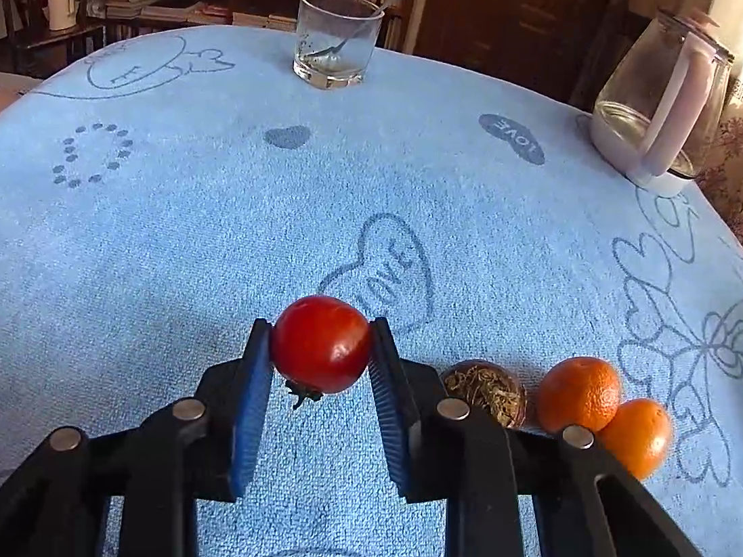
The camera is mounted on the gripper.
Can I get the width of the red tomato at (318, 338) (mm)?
Around 27 mm, I'd say.
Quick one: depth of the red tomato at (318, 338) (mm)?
That's 104 mm.
